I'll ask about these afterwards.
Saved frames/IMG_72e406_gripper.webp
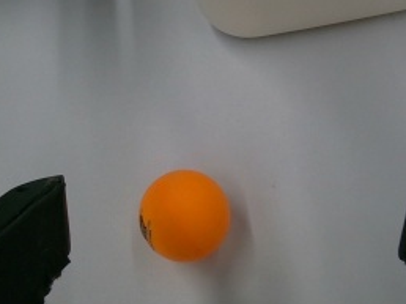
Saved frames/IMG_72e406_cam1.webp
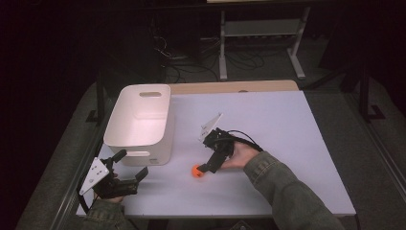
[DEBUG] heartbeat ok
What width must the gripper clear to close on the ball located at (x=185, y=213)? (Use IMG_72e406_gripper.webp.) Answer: 3.7 cm
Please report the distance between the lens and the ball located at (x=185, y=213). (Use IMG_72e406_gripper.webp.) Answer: 13.8 cm
